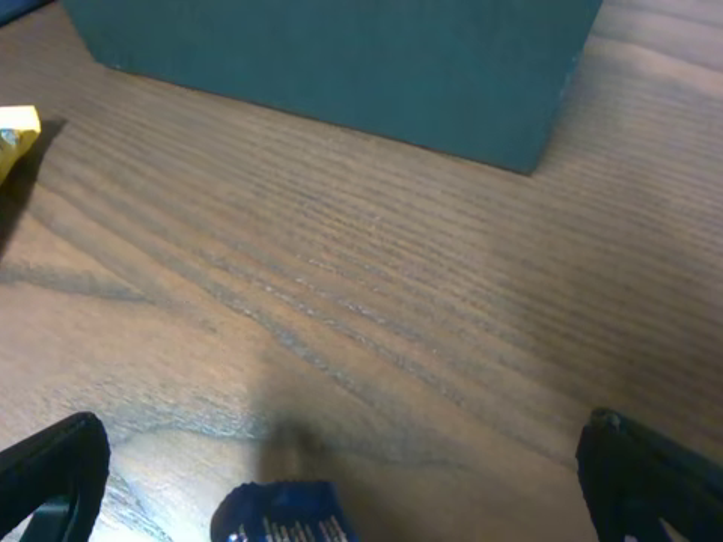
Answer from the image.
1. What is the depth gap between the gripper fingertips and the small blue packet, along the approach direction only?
Roughly 1 centimetre
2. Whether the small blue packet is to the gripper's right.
No
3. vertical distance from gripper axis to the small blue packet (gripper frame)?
3 centimetres down
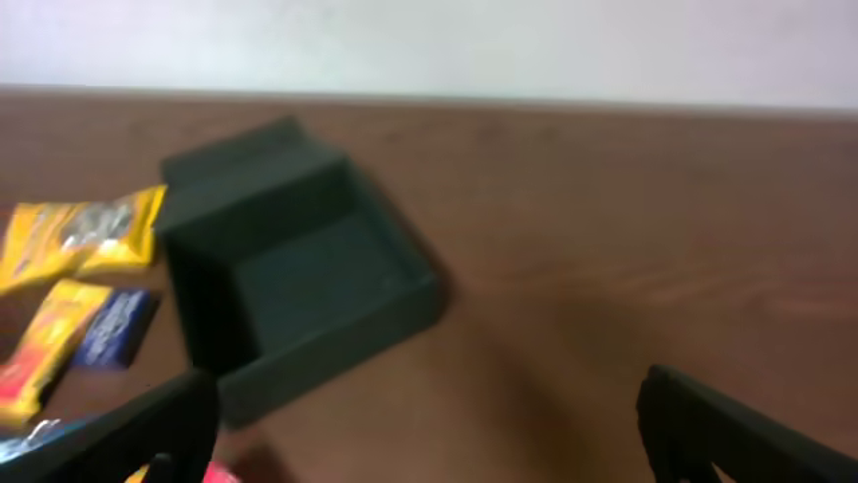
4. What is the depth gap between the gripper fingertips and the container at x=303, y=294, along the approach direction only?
Roughly 31 centimetres
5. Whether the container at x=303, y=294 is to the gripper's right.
No
